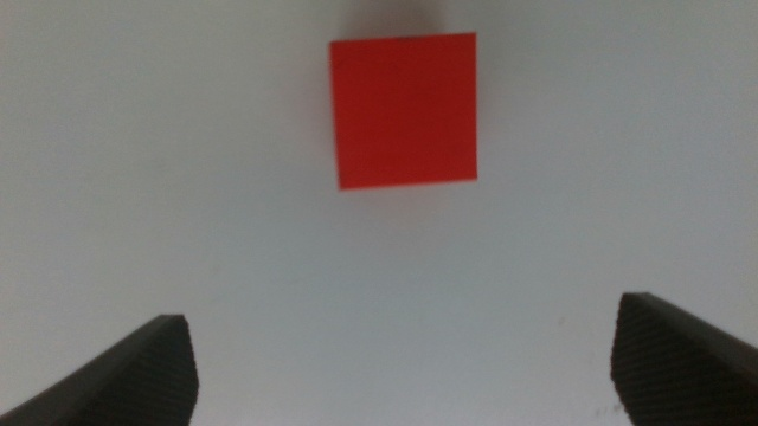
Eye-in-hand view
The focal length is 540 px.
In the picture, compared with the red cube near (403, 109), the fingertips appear lower.
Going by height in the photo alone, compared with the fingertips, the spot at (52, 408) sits lower.
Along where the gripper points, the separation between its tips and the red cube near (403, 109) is 8 cm.
